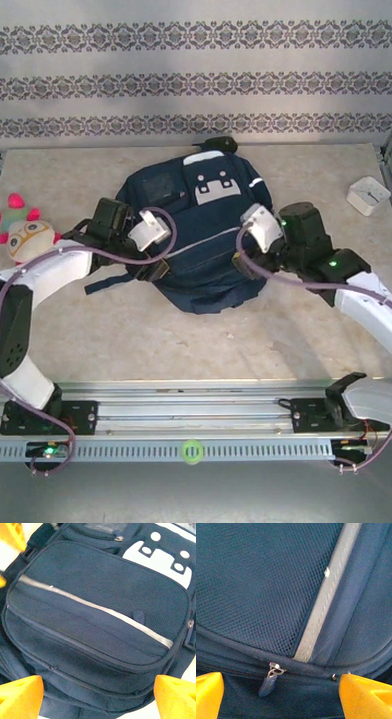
1. need to line the fingers up with the student bag at (381, 605), which way, left or right? Tell me briefly.
Should be right.
2. Would the jaws have to travel up or down in the wrist-cam image to be aimed directly at the student bag at (381, 605)? Tell me briefly.
Up from the camera's view.
3. If the hand keeps moving straight where it points, how far until the fingertips are level with the student bag at (381, 605)? Tell me briefly.
1.5 inches along the approach axis.
